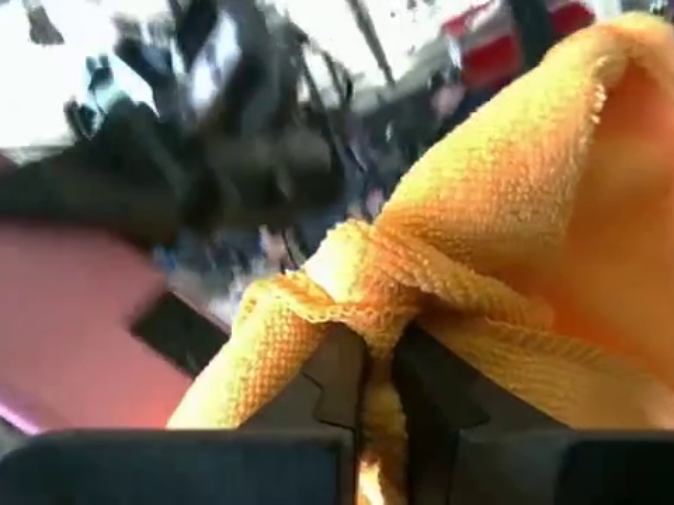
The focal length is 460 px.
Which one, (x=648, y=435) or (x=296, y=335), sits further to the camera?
(x=296, y=335)

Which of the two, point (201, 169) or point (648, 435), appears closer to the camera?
point (648, 435)

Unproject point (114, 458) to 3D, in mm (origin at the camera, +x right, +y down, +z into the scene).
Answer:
(-17, 16, 35)

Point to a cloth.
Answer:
(558, 240)

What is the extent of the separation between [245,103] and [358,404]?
0.16 metres

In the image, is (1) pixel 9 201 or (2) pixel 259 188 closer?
(1) pixel 9 201

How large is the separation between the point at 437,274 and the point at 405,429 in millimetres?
29

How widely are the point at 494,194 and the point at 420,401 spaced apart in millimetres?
44

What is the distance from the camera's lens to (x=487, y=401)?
0.06m

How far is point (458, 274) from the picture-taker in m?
0.09

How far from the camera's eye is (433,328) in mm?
90

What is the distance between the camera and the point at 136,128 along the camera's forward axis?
0.19 m

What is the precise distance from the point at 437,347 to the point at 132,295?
0.447 feet

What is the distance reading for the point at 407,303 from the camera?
0.285 ft

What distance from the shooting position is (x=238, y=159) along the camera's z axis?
7.94 inches

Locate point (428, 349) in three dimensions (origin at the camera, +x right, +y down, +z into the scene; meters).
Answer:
(0.017, 0.018, 0.083)

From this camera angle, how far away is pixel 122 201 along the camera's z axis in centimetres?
17.5

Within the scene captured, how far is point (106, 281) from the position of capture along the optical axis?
0.17m
